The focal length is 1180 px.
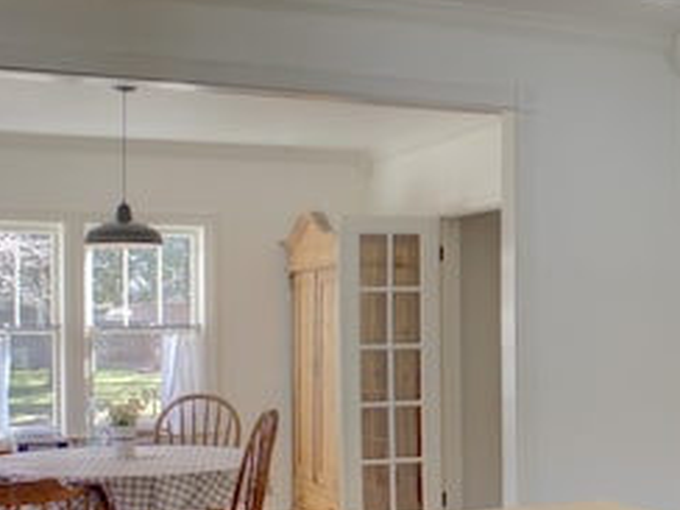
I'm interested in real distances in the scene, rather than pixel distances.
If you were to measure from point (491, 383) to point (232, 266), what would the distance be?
1.94m

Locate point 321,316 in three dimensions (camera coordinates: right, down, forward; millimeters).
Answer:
(-102, 386, 7482)

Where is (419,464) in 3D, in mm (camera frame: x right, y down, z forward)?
(458, 1209, 6797)

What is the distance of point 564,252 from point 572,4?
97cm

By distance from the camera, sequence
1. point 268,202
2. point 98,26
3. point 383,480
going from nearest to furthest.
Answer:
point 98,26, point 383,480, point 268,202

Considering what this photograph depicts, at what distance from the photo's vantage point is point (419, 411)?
6.86 m

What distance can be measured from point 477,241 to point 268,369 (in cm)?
172

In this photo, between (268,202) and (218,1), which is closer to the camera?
(218,1)

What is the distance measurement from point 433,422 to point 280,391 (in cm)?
161

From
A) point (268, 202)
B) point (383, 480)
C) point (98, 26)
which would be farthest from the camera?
point (268, 202)

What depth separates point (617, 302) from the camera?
15.6 feet

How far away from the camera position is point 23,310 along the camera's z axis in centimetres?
787

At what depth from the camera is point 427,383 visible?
686 cm

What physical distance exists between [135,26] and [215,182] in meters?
3.95

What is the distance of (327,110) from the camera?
6.64 metres

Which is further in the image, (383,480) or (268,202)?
(268,202)

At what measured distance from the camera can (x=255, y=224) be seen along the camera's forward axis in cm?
822

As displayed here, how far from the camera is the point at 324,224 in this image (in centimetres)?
735

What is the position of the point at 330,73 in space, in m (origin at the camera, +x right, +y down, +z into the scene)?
(-0.02, -0.66, 4.43)

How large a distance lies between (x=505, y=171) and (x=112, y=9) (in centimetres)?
156

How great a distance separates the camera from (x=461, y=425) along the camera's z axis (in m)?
7.36

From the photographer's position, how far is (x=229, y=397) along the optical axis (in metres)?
8.08

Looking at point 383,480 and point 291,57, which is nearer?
point 291,57
